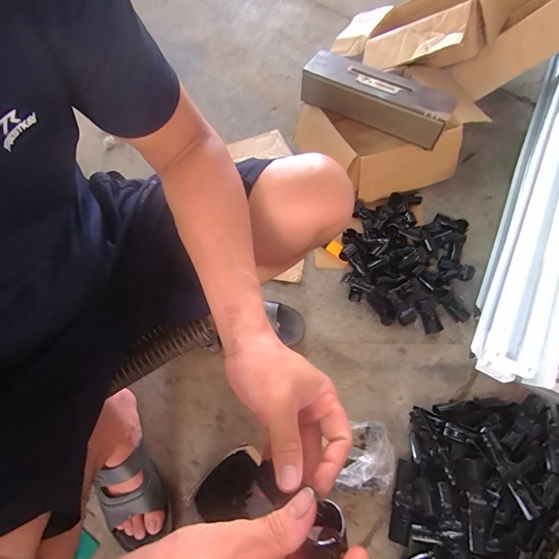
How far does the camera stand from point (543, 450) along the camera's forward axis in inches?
24.27

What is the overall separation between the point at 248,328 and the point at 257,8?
1.776 metres

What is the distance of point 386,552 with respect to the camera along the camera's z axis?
1.817 feet

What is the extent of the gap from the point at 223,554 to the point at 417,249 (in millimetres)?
728

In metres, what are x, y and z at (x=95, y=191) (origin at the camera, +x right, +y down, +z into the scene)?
(-0.255, -0.123, 0.437)

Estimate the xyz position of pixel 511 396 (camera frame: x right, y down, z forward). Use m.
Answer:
(0.500, 0.252, 0.678)

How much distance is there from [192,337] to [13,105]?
0.372 metres

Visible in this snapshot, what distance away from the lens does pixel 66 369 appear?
39.8cm

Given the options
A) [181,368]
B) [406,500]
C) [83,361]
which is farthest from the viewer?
[181,368]

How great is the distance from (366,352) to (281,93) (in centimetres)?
94.7

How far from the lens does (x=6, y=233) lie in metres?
0.253

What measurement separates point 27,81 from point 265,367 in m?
0.272

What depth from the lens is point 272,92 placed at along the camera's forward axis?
1.130 metres

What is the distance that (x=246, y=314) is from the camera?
11.87 inches

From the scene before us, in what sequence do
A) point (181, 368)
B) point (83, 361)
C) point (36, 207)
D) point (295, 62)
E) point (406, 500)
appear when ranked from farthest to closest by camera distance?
point (295, 62) → point (181, 368) → point (406, 500) → point (83, 361) → point (36, 207)

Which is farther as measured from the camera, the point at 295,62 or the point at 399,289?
the point at 295,62

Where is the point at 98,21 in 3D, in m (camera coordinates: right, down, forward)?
(-0.137, -0.195, 0.237)

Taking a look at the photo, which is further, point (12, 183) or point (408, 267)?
point (408, 267)

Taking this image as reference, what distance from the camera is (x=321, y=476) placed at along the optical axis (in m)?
0.256

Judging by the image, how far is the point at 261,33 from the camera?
1316mm

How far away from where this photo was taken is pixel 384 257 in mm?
759

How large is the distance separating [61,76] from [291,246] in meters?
0.282

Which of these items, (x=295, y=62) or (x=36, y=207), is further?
(x=295, y=62)
